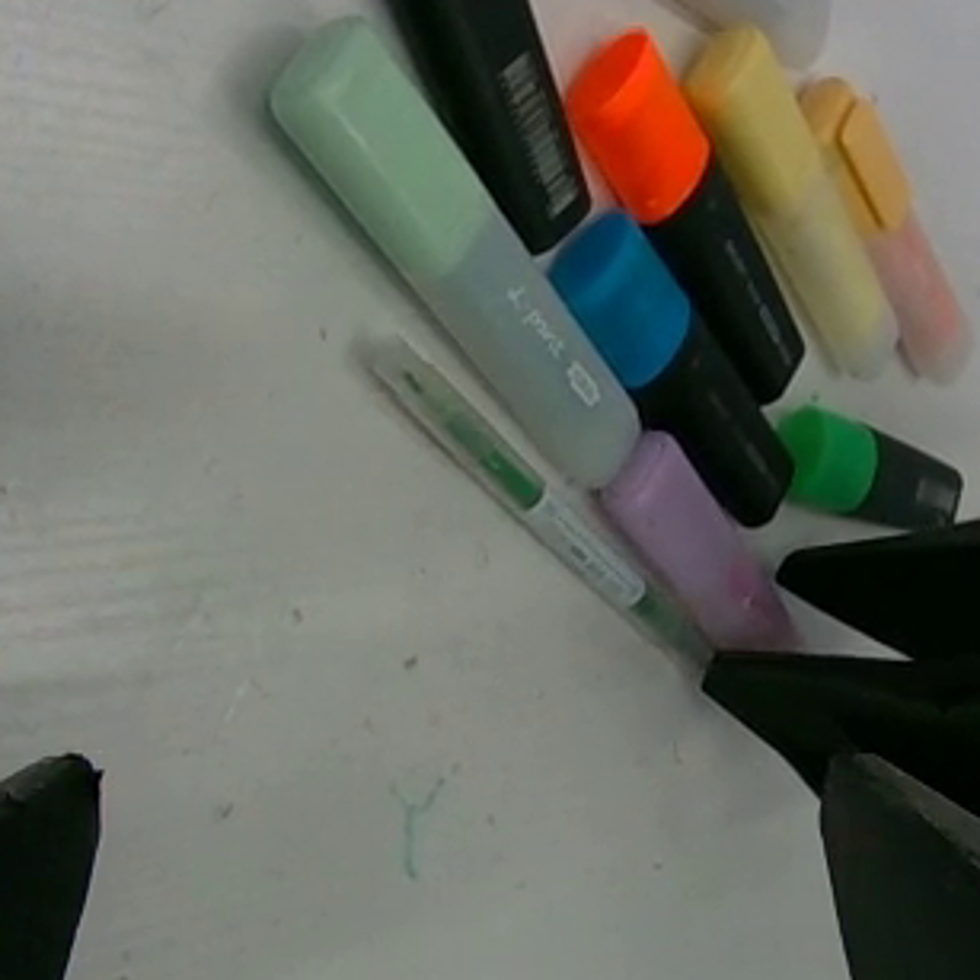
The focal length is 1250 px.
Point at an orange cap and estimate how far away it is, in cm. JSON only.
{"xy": [640, 132], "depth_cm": 26.4}
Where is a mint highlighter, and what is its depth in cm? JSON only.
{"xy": [349, 106], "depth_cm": 20.8}
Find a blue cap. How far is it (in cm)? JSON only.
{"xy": [611, 276], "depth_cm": 26.5}
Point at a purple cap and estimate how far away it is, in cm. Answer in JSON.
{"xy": [655, 499], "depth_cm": 29.0}
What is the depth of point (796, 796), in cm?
40.4
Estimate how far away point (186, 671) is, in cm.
22.8
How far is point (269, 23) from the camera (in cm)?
21.3
